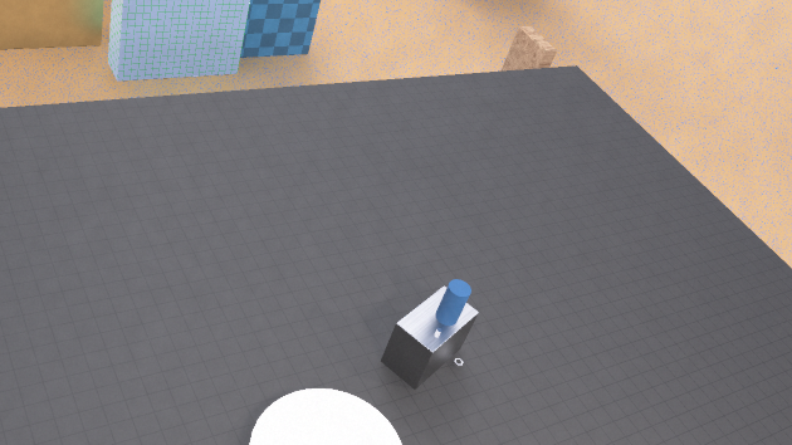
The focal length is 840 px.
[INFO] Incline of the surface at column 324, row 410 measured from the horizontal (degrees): 24 deg
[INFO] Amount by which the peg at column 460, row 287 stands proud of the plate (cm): 4.5 centimeters
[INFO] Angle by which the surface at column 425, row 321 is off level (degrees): 0 deg
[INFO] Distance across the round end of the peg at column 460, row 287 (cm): 2.4 centimeters
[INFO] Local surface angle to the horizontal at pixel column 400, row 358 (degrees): 90 deg
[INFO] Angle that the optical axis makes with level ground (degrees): 39 deg
